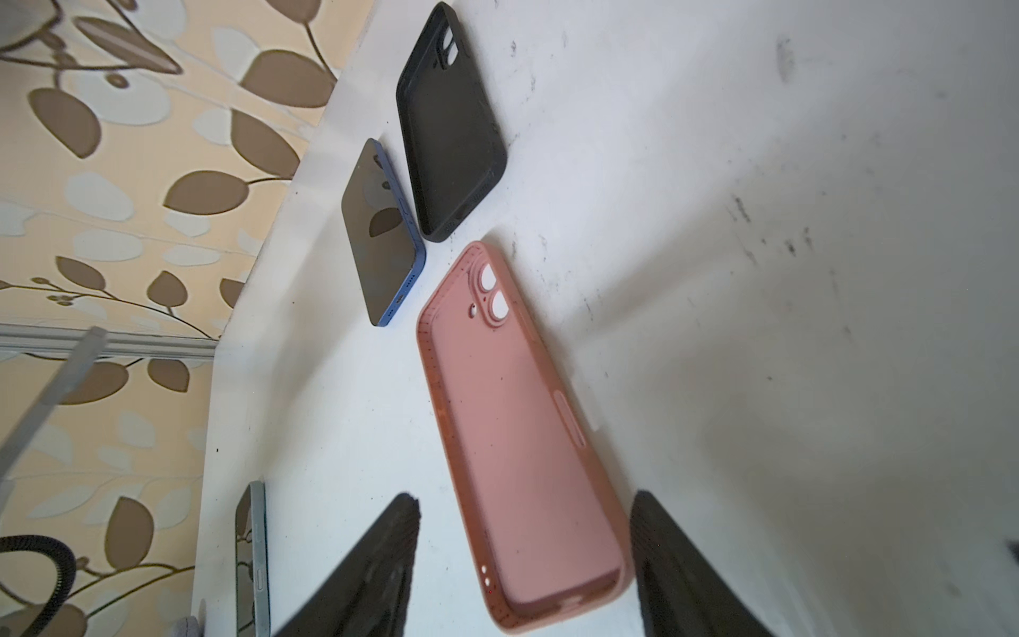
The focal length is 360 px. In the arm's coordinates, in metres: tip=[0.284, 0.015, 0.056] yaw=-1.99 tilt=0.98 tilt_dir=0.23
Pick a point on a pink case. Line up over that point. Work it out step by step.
Pink case: pixel (524, 431)
Where the gripper would land: (605, 485)
Error right in the picture ~ -0.038 m
Error up in the picture ~ 0.016 m
Picture right, in the arm's axes = (cos(yaw), sin(yaw)) = (cos(-1.99), sin(-1.99)) = (-0.407, -0.913)
Picture up, in the arm's axes = (-sin(yaw), cos(yaw)) = (0.913, -0.407)
Move = error right * picture right + error up * picture up = -0.038 * (-0.407, -0.913) + 0.016 * (0.913, -0.407) = (0.030, 0.028) m
Target = tip + move = (0.284, 0.015) + (0.030, 0.028) = (0.314, 0.043) m
Length of the move = sqrt(0.030**2 + 0.028**2) = 0.041 m
Lined up before the move (within 0.02 m)? 0.041 >= 0.02, so no
